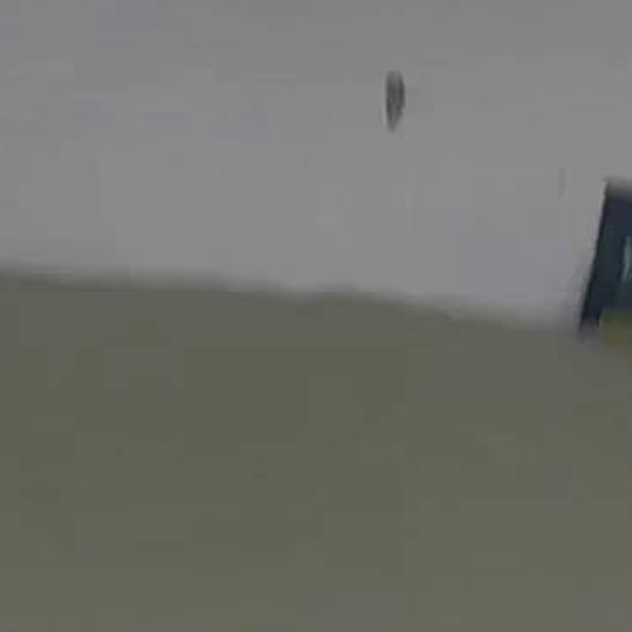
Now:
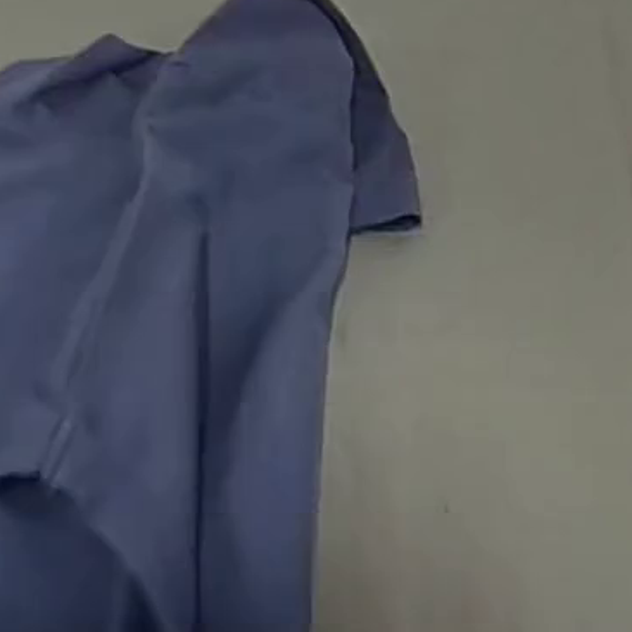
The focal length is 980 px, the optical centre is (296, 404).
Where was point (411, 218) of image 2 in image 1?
out of view
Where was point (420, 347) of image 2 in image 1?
out of view
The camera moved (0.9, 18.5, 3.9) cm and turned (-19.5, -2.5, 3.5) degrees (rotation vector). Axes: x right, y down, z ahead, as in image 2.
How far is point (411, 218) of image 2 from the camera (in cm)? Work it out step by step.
Same point in image 1: out of view, so can't triangulate
Depth ~ 32.4 cm
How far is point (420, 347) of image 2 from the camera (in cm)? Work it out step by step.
Same point in image 1: out of view, so can't triangulate
Depth ~ 29.3 cm
